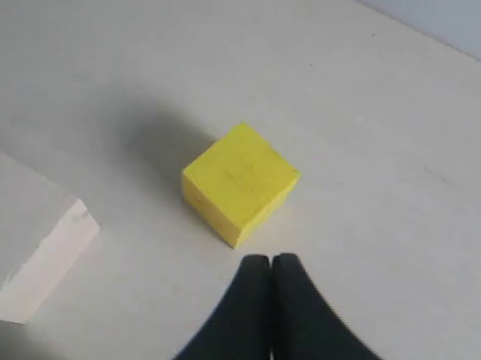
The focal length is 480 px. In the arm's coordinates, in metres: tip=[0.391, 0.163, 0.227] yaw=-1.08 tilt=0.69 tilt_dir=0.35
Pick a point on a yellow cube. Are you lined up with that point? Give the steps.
Yellow cube: at (241, 180)
Where the gripper would land if lowered straight down: (219, 310)
Error right in the picture ≈ 0.009 m
Error up in the picture ≈ 0.086 m
Picture right, in the arm's axes = (cos(yaw), sin(yaw)) = (cos(-1.08), sin(-1.08)) = (0.471, -0.882)
Picture up, in the arm's axes = (-sin(yaw), cos(yaw)) = (0.882, 0.471)
Move = error right × picture right + error up × picture up = 0.009 × (0.471, -0.882) + 0.086 × (0.882, 0.471) = (0.080, 0.033) m
New position = tip + move = (0.391, 0.163) + (0.080, 0.033) = (0.471, 0.196) m
Length of the move = √(0.080² + 0.033²) = 0.087 m
Lined up (within 0.02 m)? 0.087 ≥ 0.02, so no
